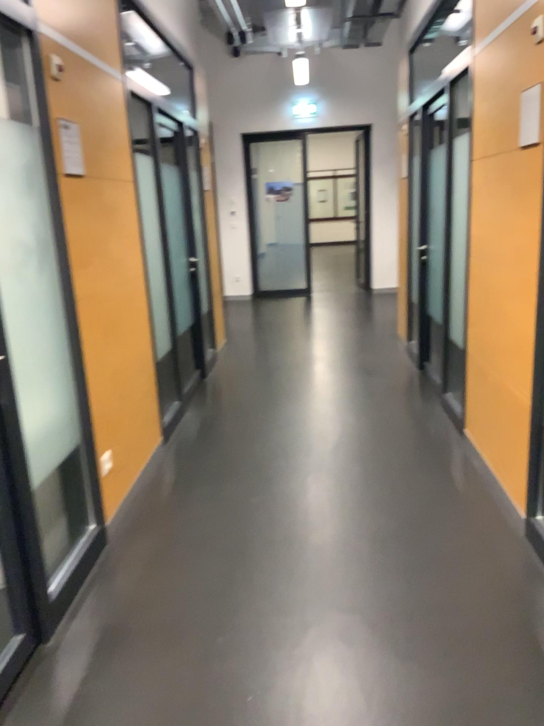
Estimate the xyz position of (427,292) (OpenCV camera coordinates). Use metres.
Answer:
(1.07, -0.43, 4.13)

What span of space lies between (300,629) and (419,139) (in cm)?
362

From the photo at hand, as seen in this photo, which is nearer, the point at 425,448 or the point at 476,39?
the point at 476,39

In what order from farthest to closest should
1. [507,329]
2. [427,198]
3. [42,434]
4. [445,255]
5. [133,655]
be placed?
1. [427,198]
2. [445,255]
3. [507,329]
4. [42,434]
5. [133,655]

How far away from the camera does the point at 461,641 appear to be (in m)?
1.96

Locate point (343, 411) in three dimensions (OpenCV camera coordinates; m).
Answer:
(0.49, 0.39, 4.16)

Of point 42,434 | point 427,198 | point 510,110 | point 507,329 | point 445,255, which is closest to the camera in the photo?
point 42,434

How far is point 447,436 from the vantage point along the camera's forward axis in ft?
11.8

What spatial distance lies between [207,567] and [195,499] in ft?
2.00

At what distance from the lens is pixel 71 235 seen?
254 cm

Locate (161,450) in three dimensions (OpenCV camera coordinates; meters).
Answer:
(-0.65, 0.57, 3.58)

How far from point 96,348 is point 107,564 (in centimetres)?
93

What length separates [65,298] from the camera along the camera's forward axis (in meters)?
2.42

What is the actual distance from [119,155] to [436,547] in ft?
7.49

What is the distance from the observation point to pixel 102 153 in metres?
2.82

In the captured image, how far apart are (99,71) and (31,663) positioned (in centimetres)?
245

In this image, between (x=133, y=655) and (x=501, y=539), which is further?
(x=501, y=539)

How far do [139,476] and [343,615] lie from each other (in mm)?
1526

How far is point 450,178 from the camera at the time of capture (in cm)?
365

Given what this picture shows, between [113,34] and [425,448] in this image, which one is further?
[425,448]

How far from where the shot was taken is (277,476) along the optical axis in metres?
3.22

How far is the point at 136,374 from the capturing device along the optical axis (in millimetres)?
3355

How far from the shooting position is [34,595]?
206cm
